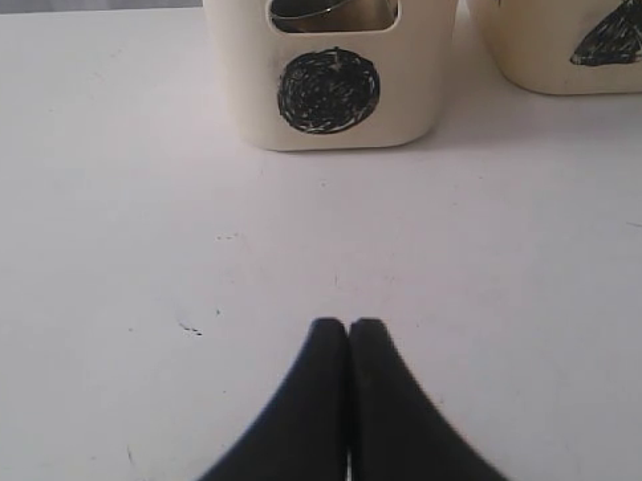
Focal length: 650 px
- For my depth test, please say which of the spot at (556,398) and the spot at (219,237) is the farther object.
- the spot at (219,237)
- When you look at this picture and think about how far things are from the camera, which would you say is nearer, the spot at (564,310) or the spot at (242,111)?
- the spot at (564,310)
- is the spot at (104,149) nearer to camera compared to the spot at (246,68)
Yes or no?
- no
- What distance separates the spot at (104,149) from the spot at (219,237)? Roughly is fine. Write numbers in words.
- five inches
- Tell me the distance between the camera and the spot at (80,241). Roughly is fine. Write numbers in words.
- fifteen inches
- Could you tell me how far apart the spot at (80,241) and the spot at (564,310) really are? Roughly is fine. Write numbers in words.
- eleven inches
